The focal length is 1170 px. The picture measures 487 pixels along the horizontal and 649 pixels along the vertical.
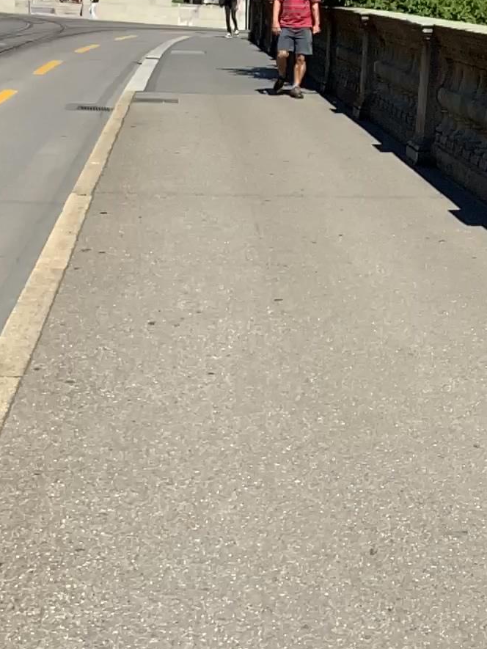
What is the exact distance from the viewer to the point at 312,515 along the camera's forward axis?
3141mm

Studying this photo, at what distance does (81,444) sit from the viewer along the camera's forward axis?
359 cm

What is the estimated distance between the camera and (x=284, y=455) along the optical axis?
139 inches

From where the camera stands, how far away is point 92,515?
313cm

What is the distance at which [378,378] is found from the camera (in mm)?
4185

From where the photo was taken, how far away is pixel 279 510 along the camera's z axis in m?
3.17
